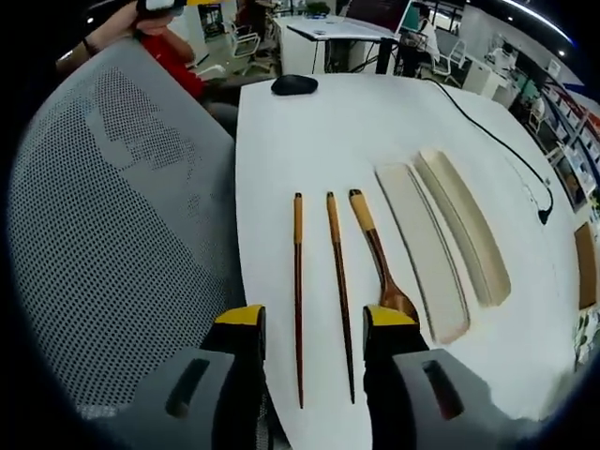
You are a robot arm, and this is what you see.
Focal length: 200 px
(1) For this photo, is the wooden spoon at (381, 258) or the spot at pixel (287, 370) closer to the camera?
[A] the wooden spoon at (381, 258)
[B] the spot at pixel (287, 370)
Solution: B
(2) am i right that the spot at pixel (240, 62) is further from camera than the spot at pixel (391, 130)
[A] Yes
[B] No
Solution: A
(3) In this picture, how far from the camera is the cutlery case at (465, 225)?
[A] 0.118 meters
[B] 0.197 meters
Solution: B
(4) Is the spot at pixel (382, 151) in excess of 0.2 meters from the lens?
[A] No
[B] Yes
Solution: B
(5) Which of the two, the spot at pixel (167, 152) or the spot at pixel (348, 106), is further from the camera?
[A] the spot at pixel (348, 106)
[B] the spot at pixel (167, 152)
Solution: A
